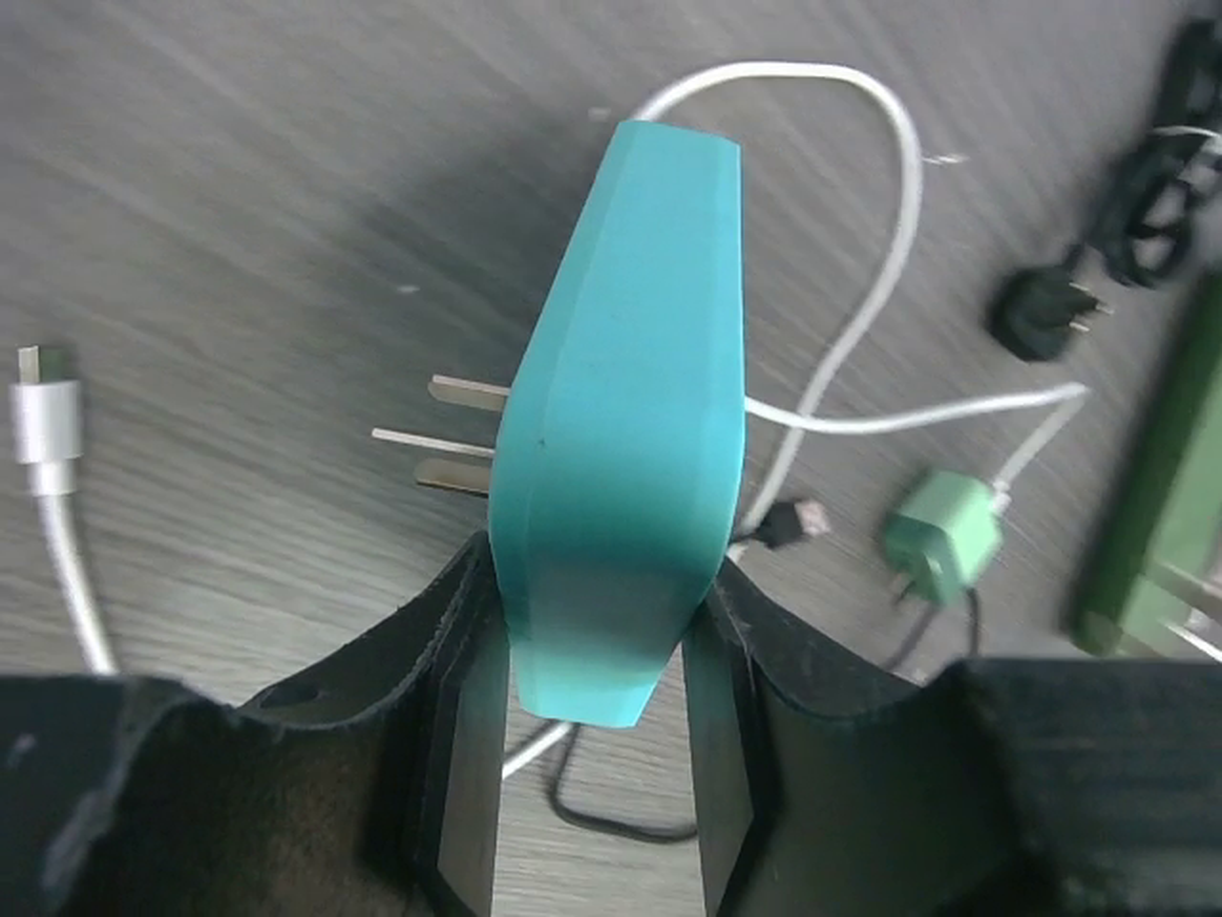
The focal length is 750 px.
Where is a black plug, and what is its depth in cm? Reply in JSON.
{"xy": [1041, 306], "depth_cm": 31.3}
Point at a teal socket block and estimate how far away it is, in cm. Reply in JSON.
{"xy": [944, 533], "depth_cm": 30.4}
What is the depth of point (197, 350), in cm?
16.4
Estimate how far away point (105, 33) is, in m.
0.143
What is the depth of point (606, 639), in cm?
11.8
